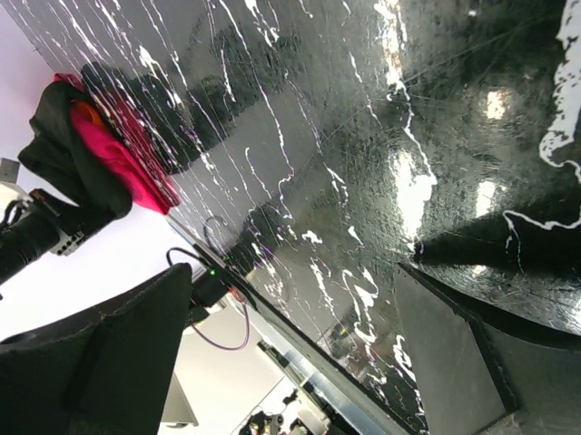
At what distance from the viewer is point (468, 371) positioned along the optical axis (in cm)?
8.3

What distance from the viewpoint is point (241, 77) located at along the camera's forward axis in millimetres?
151

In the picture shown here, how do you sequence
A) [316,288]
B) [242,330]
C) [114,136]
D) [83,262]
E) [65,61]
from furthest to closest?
1. [242,330]
2. [83,262]
3. [114,136]
4. [65,61]
5. [316,288]

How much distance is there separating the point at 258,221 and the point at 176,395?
1.102 m

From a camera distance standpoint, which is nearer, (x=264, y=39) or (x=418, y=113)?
(x=418, y=113)

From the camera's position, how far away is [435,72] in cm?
8.3

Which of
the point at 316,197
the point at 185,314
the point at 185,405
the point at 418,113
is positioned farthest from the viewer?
the point at 185,405

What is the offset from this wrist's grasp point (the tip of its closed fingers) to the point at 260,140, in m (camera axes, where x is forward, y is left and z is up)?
(0.030, 0.015, 0.060)

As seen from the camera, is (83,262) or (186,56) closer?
(186,56)

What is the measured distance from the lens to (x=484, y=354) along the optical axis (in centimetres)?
7.7

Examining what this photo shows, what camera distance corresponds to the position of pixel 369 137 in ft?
0.380

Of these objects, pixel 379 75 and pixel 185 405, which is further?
pixel 185 405

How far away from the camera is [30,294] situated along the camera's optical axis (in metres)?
0.786

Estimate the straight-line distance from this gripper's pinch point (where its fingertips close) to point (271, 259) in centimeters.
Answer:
18.5

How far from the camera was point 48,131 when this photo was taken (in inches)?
21.15

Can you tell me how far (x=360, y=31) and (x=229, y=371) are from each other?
2899 mm

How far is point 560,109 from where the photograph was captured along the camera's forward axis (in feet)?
0.223

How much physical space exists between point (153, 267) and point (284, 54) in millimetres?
957

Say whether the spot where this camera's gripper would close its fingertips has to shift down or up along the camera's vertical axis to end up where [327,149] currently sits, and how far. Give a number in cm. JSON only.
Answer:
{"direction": "up", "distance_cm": 4.7}

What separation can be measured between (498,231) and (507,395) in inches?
1.89

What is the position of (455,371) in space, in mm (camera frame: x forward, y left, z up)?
(90, -41, -38)

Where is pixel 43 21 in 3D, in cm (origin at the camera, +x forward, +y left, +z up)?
(38.8, 27.7, 22.1)

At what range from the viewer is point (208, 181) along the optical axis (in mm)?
316

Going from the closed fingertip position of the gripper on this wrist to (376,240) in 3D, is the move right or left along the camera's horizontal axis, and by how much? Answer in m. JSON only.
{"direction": "right", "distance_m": 0.038}

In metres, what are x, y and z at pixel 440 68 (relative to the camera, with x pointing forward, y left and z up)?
(0.081, -0.034, 0.035)

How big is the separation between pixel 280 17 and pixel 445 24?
5.4 centimetres

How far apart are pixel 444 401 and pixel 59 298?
0.959 meters
